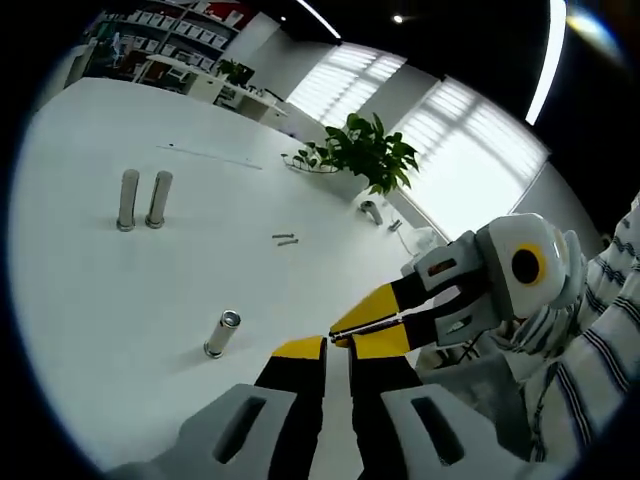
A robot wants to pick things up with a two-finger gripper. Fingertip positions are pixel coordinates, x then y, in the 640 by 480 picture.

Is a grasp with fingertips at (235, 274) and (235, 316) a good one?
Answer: No

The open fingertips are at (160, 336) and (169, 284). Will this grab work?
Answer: No

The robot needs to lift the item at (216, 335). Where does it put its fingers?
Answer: [[202, 321], [239, 348]]

